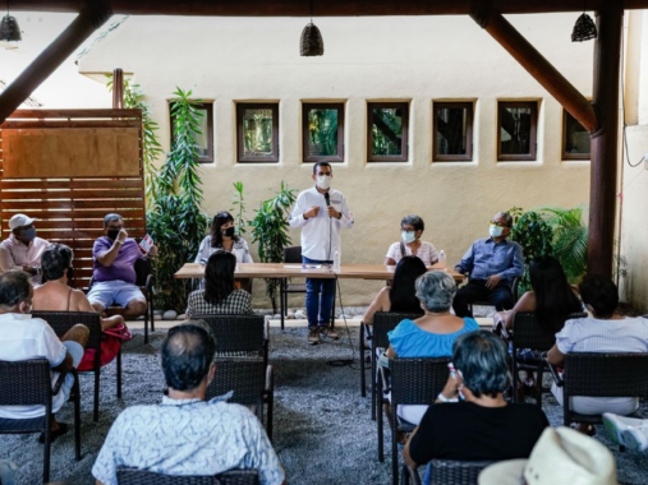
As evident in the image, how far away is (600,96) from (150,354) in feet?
15.8

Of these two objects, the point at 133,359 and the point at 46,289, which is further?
the point at 133,359

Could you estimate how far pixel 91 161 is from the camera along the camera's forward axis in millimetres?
8978

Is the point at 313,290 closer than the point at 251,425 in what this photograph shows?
No

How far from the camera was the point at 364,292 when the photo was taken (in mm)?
10237

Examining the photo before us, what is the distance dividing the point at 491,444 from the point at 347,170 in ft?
24.6

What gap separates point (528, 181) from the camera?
10.0 metres

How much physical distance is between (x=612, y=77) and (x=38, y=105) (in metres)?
9.51

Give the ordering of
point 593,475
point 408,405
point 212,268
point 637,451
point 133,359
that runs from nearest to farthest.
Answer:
point 593,475 < point 637,451 < point 408,405 < point 212,268 < point 133,359

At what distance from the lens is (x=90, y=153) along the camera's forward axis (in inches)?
353

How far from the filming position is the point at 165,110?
9.78 meters

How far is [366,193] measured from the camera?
10.0 meters

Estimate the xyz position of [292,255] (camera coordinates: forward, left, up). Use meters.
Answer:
(8.27, 0.34, -0.14)

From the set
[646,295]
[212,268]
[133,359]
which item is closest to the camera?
[212,268]

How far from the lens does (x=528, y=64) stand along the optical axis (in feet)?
24.6

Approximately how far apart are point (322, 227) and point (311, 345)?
3.72 ft

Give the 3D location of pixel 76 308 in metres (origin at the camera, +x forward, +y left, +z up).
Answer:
(5.23, 1.67, -0.44)

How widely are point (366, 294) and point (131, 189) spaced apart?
3.30 m

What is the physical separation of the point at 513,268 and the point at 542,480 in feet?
18.5

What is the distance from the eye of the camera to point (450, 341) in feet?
13.3

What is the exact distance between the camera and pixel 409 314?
5.01m

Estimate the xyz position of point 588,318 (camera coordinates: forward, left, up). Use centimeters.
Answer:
(431, -145, -42)

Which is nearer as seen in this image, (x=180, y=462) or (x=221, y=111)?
(x=180, y=462)
